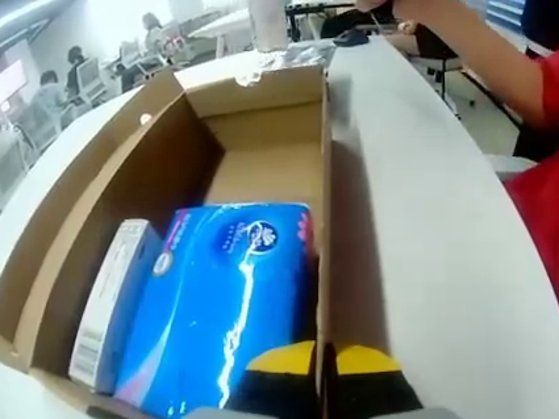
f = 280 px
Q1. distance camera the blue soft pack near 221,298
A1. approximately 13.3 centimeters

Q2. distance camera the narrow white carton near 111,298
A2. approximately 14.1 centimeters

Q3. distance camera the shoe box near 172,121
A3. approximately 25.5 centimeters

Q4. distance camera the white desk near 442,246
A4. approximately 18.8 centimeters

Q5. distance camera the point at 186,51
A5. approximately 366.6 centimeters

